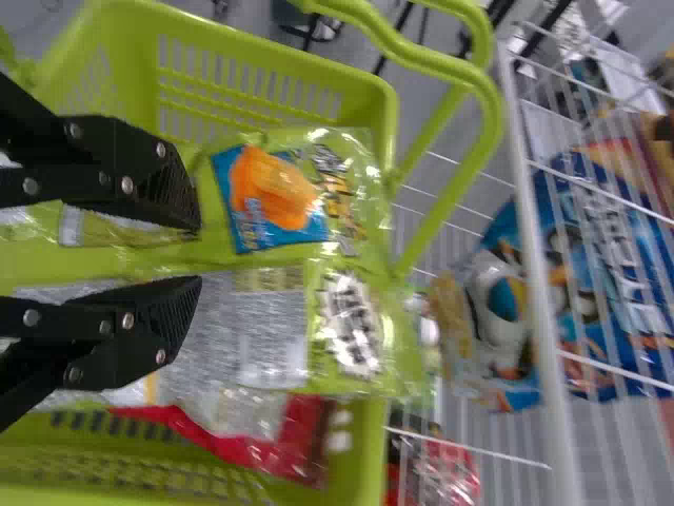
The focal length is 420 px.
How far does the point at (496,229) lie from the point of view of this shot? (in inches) About 20 inches.
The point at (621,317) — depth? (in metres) The point at (621,317) sits about 0.37 metres away.
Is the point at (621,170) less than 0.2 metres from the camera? No.
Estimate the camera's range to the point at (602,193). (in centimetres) The point at (602,193) sits about 40 centimetres away.
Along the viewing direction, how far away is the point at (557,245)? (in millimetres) Looks like 437 millimetres.
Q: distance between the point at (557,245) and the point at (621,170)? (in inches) My estimate is 4 inches.
